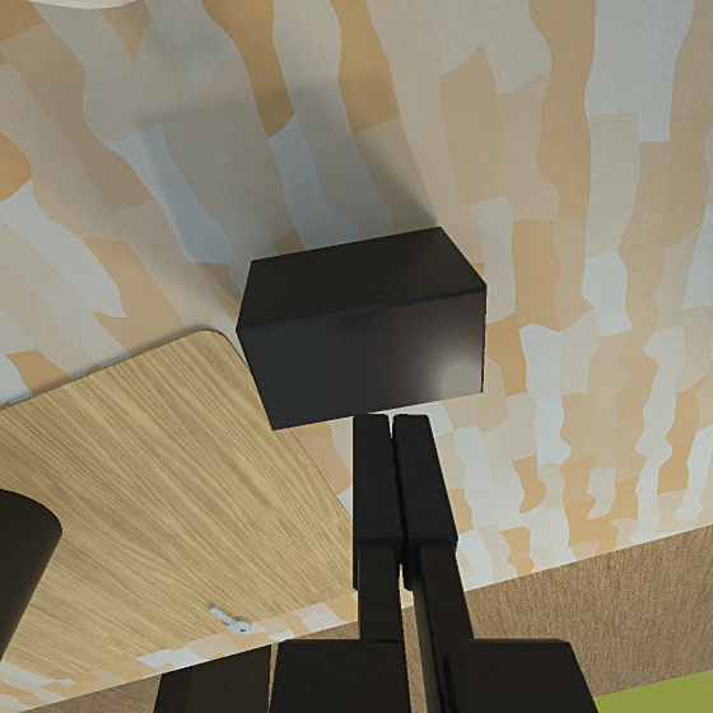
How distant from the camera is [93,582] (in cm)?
29.0

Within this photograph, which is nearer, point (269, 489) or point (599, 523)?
point (269, 489)

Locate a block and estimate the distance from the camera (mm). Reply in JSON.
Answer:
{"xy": [363, 327], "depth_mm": 133}

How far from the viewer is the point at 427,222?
17.3cm

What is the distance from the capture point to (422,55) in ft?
0.46

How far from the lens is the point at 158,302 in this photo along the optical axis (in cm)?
18.1

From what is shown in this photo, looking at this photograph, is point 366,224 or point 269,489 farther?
point 269,489

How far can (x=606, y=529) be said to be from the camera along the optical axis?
324 mm

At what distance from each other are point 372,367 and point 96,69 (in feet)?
0.42

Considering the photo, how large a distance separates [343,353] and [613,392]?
0.594 ft

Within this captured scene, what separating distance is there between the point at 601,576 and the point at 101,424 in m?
2.71

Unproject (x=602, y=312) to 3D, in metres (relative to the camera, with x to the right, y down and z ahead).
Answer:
(0.119, -0.021, 0.208)

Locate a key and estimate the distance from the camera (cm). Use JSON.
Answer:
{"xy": [232, 621], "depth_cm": 33.5}

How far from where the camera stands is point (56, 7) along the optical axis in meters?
0.12

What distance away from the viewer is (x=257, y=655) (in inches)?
72.53

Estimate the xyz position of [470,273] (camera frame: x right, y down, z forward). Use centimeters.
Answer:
(3.6, -2.7, 13.8)

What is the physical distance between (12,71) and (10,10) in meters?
0.02

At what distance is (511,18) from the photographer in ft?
0.45

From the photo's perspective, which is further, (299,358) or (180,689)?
(180,689)
